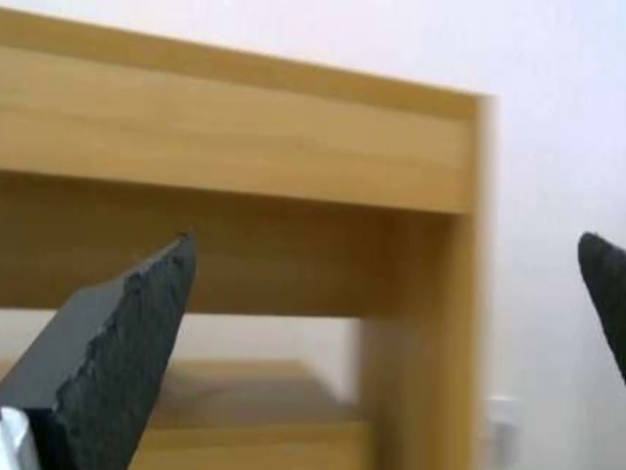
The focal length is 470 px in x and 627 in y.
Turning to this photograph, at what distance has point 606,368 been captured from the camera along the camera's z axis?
144.0 centimetres

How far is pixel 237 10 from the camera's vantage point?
1191mm

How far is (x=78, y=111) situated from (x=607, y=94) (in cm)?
164.2

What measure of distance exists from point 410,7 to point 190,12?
1.936 feet

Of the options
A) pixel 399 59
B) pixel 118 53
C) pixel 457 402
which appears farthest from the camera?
pixel 399 59

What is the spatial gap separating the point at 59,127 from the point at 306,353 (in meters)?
0.78

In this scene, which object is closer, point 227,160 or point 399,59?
point 227,160

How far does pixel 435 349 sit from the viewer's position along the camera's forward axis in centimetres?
53.9

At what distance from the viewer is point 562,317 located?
140.8 centimetres

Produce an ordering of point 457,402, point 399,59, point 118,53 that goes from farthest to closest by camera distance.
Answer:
point 399,59, point 457,402, point 118,53

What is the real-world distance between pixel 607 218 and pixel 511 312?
0.46 m

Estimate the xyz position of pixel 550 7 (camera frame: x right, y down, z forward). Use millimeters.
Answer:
(754, -543, 1439)

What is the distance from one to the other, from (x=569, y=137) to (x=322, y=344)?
0.98 metres

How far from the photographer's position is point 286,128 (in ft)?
1.49

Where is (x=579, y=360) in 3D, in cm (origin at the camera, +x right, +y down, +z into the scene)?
(84.7, 29.9, 141.4)

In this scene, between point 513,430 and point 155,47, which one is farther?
point 513,430

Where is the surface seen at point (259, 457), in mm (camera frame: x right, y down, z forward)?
(-63, 201, 566)

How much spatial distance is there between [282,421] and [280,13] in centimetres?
87.1

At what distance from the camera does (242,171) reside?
17.65 inches

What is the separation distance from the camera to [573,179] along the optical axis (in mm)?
1453

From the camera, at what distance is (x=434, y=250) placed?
0.54 meters

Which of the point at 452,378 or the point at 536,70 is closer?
the point at 452,378

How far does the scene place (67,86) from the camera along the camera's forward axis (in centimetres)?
39.8
